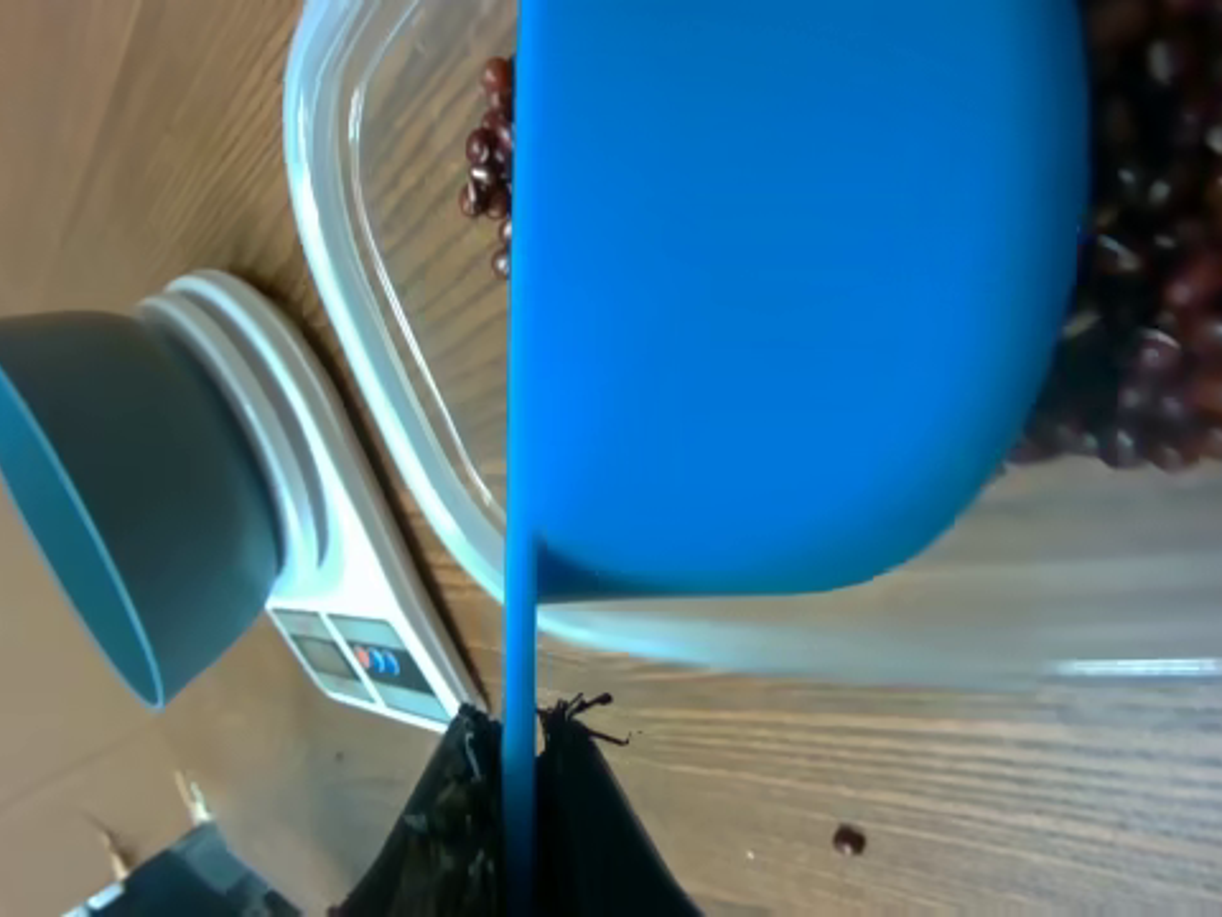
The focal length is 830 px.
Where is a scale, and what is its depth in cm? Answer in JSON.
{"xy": [352, 612], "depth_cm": 35.3}
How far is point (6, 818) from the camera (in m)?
0.962
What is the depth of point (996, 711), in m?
0.174
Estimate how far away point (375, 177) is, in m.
0.256
